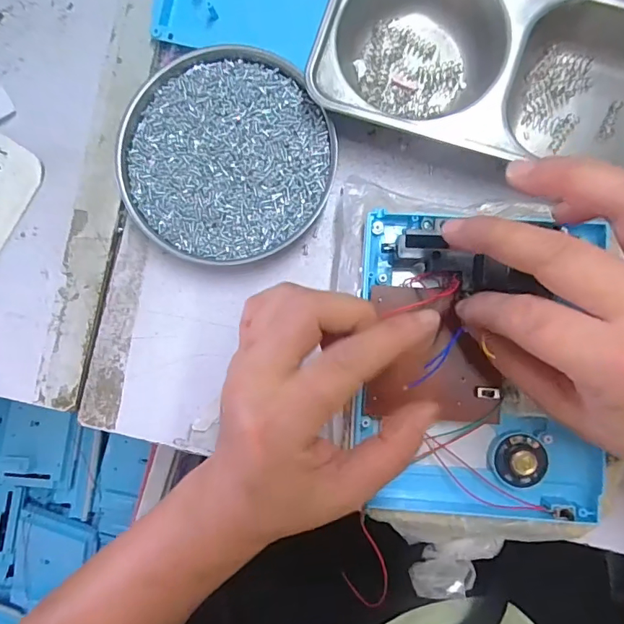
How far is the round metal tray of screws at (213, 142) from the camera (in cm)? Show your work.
Edge pixels: (116, 154), (338, 154)
Real span ≈ 14.3 cm
Span in the image = 338 − 116 = 222 px
Focal length ≈ 470 px
Depth = focal length × real span ÷ span in the image = 470 × 14.3 ÷ 222 = 30.3 cm
